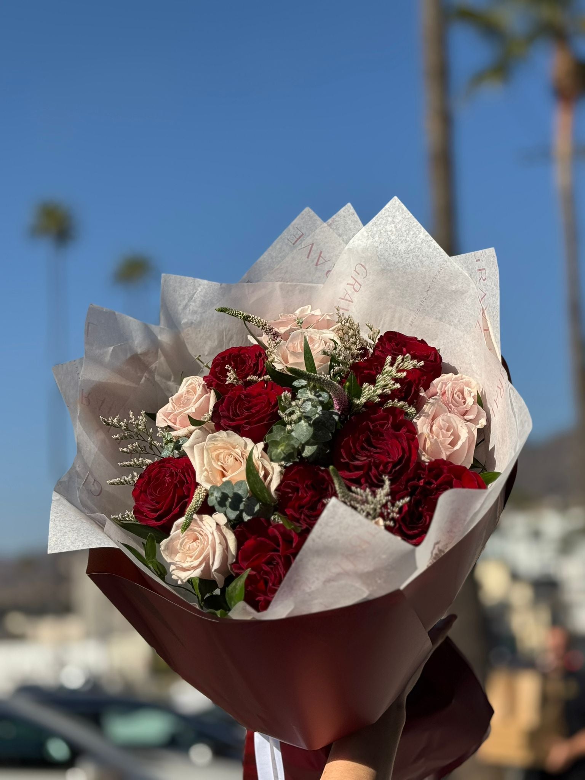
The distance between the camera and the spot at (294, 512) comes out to 1076 mm.
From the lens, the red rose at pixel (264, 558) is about 1063 mm away.
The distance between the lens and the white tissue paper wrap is 1312 mm.
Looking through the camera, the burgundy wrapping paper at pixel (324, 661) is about 1053 mm away.
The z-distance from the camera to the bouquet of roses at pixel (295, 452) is 1111 mm.
